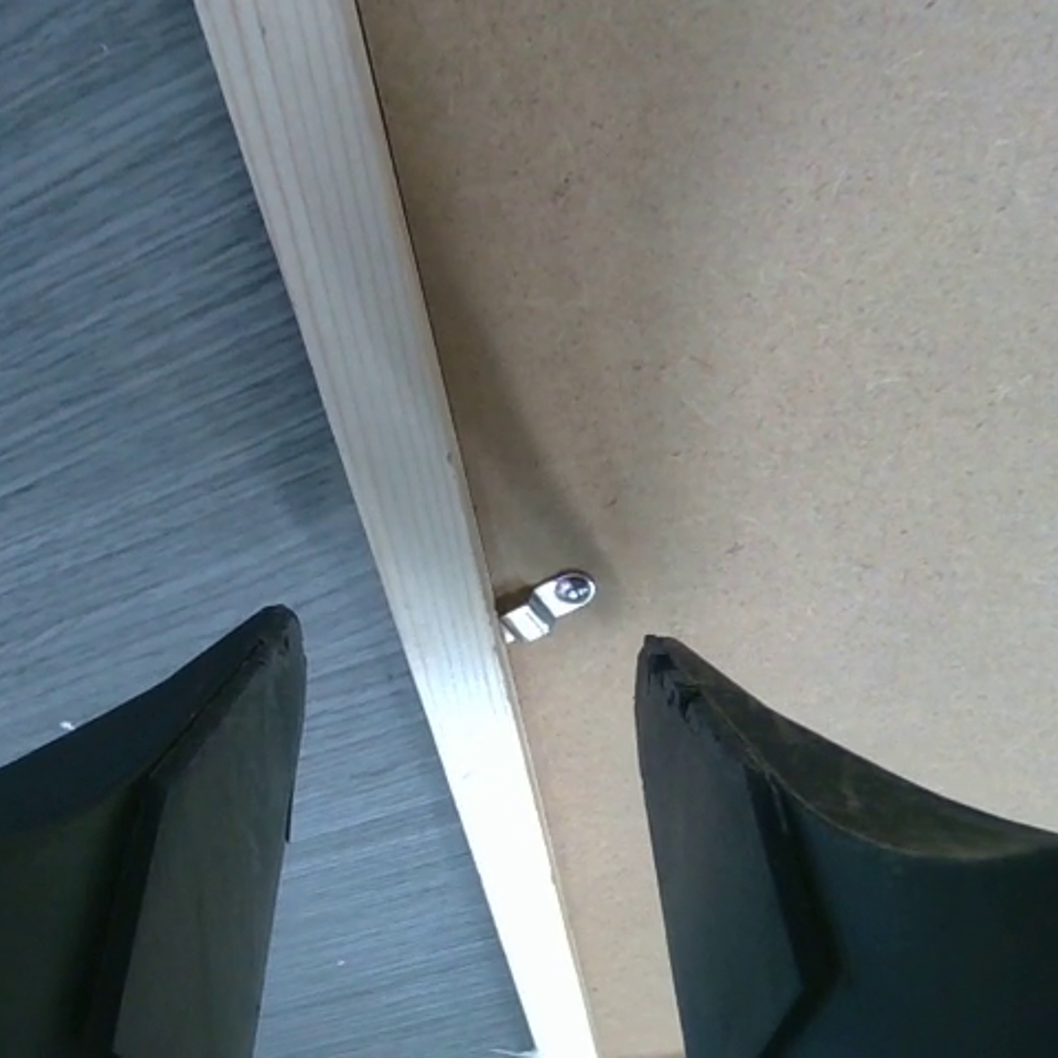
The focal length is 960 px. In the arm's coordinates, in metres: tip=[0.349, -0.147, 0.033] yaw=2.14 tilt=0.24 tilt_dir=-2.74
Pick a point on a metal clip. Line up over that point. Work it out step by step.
Metal clip: pixel (558, 596)
Spot straight below the gripper: (470, 624)
Offset right in the image ~ 0.016 m
Offset up in the image ~ -0.002 m
Image right, in the arm's axes = (cos(yaw), sin(yaw)) = (cos(2.14), sin(2.14)) = (-0.539, 0.842)
Image up, in the arm's axes = (-sin(yaw), cos(yaw)) = (-0.842, -0.539)
Move = offset right * image right + offset up * image up = 0.016 * (-0.539, 0.842) + (-0.002) * (-0.842, -0.539) = (-0.007, 0.015) m
New position = tip + move = (0.349, -0.147) + (-0.007, 0.015) = (0.342, -0.132) m
Distance to move = sqrt((-0.007)**2 + 0.015**2) = 0.017 m
Lined up already (within 0.02 m)? 0.017 < 0.02, so yes
